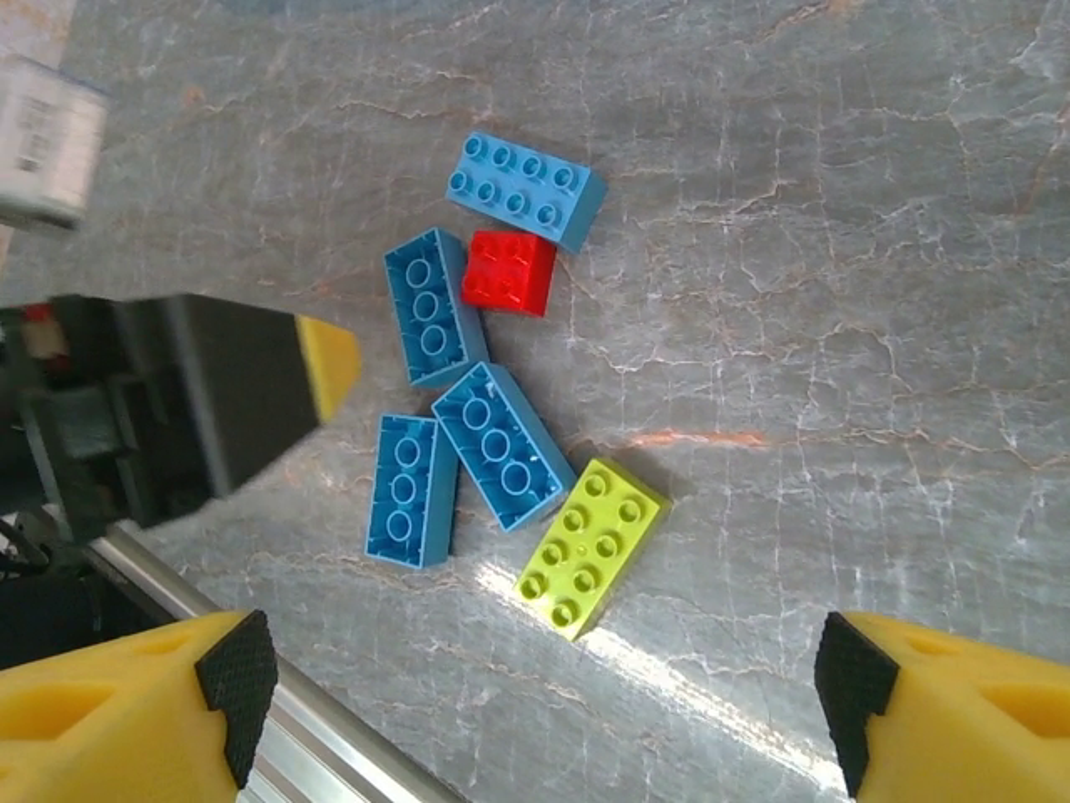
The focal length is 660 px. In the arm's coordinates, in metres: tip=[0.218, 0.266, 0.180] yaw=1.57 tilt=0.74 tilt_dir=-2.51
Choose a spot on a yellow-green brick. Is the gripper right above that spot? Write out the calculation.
Yellow-green brick: pixel (591, 546)
Going straight down, the gripper lands at: (757, 539)
Error right in the picture ≈ -0.058 m
Error up in the picture ≈ -0.003 m
Picture right, in the arm's axes = (cos(yaw), sin(yaw)) = (cos(1.57), sin(1.57)) = (0.001, 1.000)
Picture up, in the arm's axes = (-sin(yaw), cos(yaw)) = (-1.000, 0.001)
Move = error right × picture right + error up × picture up = -0.058 × (0.001, 1.000) + (-0.003) × (-1.000, 0.001) = (0.003, -0.058) m
Goal = tip + move = (0.218, 0.266) + (0.003, -0.058) = (0.221, 0.208) m
Length of the move = √(0.003² + (-0.058)²) = 0.058 m
Lined up (within 0.02 m)? 0.058 ≥ 0.02, so no
